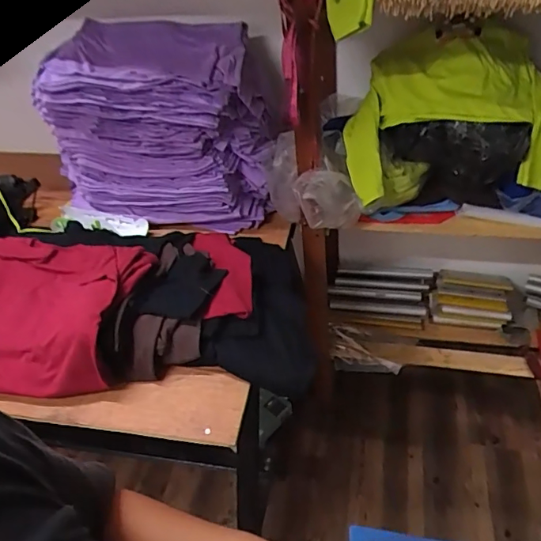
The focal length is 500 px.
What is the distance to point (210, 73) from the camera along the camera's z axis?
3.618 ft

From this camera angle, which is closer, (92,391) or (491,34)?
(92,391)

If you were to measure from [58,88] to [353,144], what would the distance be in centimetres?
66.2

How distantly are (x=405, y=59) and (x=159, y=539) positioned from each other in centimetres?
105.3

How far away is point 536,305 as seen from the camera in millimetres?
1580

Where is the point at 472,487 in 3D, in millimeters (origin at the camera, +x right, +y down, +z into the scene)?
(606, 651, 1493)

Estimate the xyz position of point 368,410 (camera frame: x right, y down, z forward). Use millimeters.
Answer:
(328, 465, 1657)

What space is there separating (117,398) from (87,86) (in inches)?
26.40

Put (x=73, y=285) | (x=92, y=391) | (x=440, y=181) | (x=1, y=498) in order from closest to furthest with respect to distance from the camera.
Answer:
(x=1, y=498) → (x=92, y=391) → (x=73, y=285) → (x=440, y=181)

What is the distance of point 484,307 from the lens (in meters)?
1.539

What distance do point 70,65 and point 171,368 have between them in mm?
714

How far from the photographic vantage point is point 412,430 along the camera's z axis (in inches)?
63.02

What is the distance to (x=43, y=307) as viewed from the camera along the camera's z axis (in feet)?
3.350

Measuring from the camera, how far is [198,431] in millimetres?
855

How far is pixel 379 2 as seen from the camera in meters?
0.829

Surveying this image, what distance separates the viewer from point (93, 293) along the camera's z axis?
3.087 feet

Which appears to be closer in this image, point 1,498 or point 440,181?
point 1,498

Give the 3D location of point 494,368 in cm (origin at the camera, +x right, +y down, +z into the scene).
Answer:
(66.8, 29.3, 148.3)

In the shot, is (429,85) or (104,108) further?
(104,108)

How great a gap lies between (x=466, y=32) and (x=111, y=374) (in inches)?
39.25

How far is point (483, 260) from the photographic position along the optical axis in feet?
5.332

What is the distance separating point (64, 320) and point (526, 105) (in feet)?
3.323

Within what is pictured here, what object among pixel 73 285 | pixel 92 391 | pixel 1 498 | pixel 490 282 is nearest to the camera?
pixel 1 498
